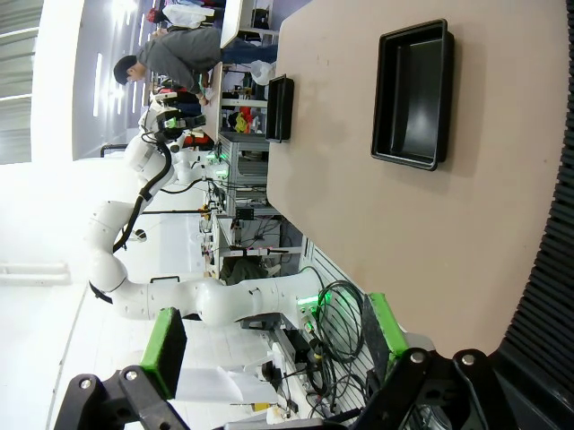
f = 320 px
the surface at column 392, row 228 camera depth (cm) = 47.2
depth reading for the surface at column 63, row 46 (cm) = 290.4
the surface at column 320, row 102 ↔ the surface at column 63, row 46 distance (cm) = 409.8
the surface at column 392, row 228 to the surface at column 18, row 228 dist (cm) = 480.8
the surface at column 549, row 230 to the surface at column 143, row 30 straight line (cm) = 788.4
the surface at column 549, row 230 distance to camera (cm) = 21.8
